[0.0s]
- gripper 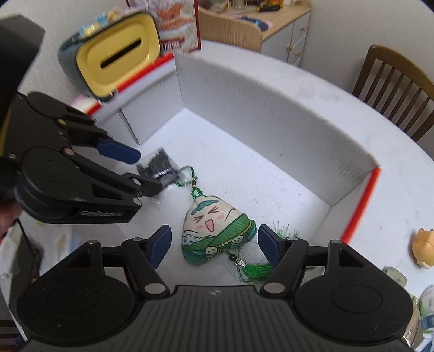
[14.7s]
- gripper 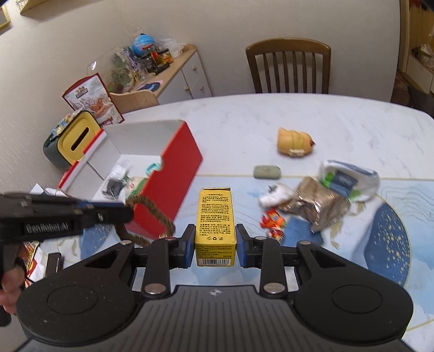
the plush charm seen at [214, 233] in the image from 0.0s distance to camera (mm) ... 179
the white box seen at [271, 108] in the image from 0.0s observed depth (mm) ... 187
